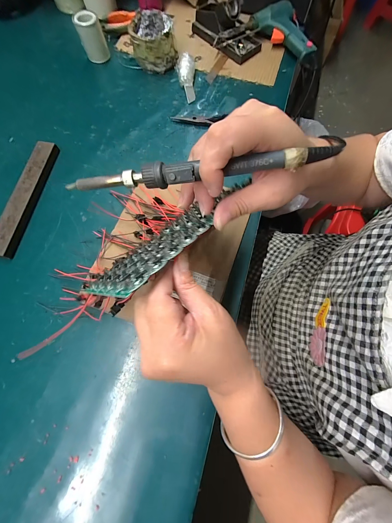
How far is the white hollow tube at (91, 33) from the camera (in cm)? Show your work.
Endpoints: (81, 10), (103, 63)
Actual span ≈ 11.9 cm
Span in the image = √((103 − 81)² + (63 − 10)²) = 57 px
Focal length ≈ 220 px
Distance = focal length × actual span ÷ span in the image = 220 × 11.9 ÷ 57 = 45.9 cm
